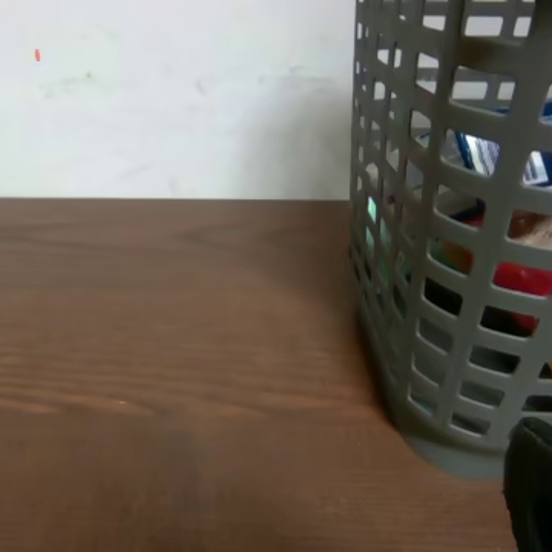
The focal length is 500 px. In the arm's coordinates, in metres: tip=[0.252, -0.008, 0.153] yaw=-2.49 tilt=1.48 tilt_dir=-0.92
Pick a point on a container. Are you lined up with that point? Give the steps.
Container: pixel (525, 230)
Where the gripper would land if lowered vertically: below the image
Gap right in the image ≈ 0.125 m
Gap up in the image ≈ 0.117 m
Image right, in the arm's axes = (cos(yaw), sin(yaw)) = (cos(-2.49), sin(-2.49)) = (-0.795, -0.606)
Image up, in the arm's axes = (-sin(yaw), cos(yaw)) = (0.606, -0.795)
Move = gap right · image right + gap up · image up = 0.125 · (-0.795, -0.606) + 0.117 · (0.606, -0.795) = (-0.028, -0.169) m
Goal = tip + move = (0.252, -0.008) + (-0.028, -0.169) = (0.224, -0.177) m
Distance to move = √((-0.028)² + (-0.169)²) = 0.171 m
Lined up (within 0.02 m)? 0.171 ≥ 0.02, so no
